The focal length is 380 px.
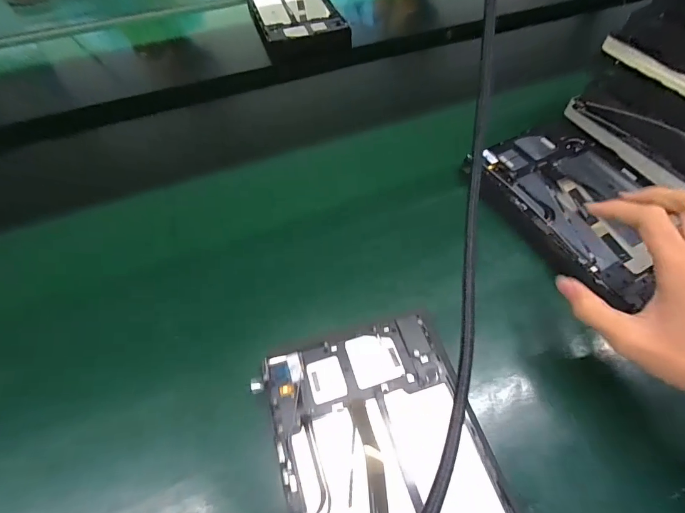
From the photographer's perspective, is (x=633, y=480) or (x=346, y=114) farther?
(x=346, y=114)

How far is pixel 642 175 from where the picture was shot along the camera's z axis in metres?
0.45

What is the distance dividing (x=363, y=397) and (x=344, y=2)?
52.65 inches

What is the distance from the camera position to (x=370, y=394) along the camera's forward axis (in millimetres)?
321

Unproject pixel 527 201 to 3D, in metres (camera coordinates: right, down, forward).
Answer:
(0.211, -0.063, 0.429)

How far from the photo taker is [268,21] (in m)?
0.69

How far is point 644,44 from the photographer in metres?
0.40

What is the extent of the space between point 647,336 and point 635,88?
1.017 feet

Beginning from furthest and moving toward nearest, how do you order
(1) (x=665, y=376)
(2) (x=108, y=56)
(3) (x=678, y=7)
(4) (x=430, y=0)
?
(4) (x=430, y=0), (2) (x=108, y=56), (3) (x=678, y=7), (1) (x=665, y=376)

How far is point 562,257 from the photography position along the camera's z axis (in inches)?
15.27

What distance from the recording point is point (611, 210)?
0.30 metres

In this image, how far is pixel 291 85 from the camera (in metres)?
0.99

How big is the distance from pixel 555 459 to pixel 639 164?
353mm

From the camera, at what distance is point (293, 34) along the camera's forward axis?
66.2 cm

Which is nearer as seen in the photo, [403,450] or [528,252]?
[403,450]

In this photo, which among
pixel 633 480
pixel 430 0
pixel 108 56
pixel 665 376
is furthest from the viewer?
pixel 430 0

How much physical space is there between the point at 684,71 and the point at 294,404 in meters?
0.50

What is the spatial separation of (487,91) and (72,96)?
85.69 inches

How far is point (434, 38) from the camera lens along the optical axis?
67.7 centimetres

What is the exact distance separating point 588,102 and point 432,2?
0.84 meters

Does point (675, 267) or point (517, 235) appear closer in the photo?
point (675, 267)

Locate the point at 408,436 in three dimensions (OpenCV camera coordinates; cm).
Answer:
(5.2, 14.1, 29.9)

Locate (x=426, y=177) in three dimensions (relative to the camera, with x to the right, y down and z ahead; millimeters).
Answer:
(124, -117, 551)
